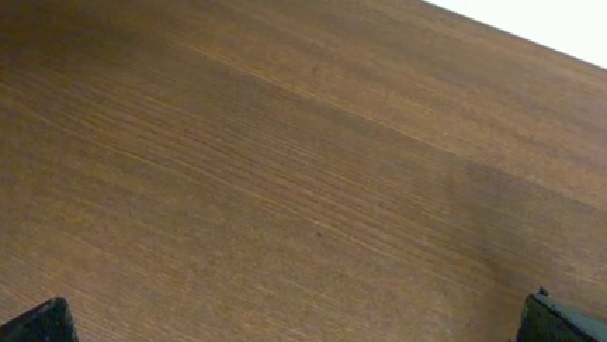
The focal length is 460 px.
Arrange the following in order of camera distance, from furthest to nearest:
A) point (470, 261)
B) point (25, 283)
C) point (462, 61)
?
point (462, 61), point (470, 261), point (25, 283)

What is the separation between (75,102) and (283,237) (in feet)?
0.66

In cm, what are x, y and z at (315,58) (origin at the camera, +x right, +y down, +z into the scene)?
(1.1, -10.1, 40.8)

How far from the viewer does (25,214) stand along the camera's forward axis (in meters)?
0.33

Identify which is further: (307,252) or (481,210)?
(481,210)

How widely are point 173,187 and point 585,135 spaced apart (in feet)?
1.19

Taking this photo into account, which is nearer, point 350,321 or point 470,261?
point 350,321

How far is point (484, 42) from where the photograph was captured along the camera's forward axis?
1.432ft

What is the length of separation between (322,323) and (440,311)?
0.291 feet

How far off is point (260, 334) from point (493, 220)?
20.4 cm

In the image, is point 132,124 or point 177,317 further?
point 132,124

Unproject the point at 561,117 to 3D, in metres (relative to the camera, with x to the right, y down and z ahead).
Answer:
(0.236, -0.049, 0.415)

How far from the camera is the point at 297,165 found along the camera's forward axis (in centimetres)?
36.8

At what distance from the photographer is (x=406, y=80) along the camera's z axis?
1.345 feet

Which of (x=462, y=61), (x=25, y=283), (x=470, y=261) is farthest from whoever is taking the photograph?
(x=462, y=61)

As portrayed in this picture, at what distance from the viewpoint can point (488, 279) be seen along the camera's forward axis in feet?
1.15

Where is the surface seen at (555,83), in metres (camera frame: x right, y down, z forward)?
(0.239, -0.082, 0.428)

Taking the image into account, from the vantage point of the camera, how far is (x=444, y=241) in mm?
359

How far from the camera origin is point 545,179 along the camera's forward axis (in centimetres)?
38.9

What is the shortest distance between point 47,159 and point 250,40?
0.20m

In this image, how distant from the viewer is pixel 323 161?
372mm

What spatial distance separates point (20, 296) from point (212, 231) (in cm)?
13.6

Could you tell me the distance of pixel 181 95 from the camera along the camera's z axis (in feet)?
1.25
